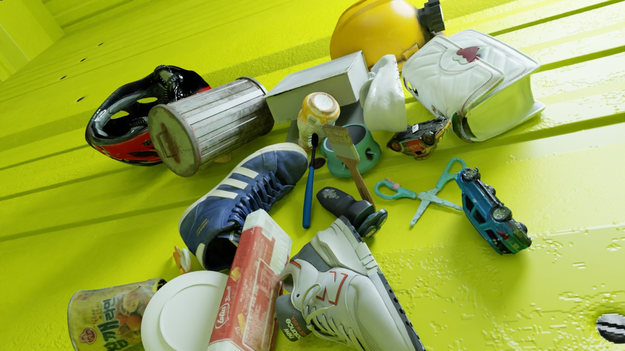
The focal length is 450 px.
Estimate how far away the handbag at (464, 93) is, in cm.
69.1
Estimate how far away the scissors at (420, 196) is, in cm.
61.5
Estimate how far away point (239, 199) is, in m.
0.607
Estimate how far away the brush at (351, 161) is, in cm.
58.2
